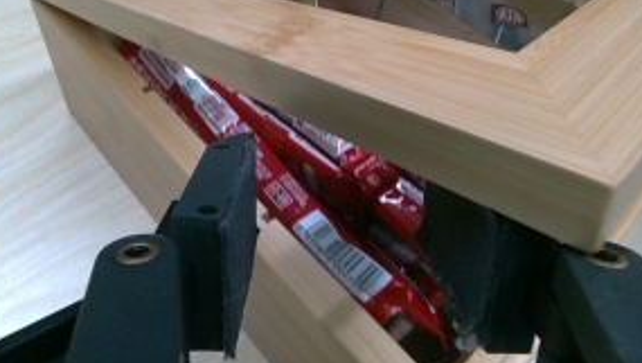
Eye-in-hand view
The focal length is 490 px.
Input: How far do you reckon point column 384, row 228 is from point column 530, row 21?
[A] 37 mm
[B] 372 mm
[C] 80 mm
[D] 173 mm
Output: D
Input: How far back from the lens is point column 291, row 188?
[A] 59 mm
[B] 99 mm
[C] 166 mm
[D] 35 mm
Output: C
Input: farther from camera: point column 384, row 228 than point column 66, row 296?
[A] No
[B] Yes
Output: A
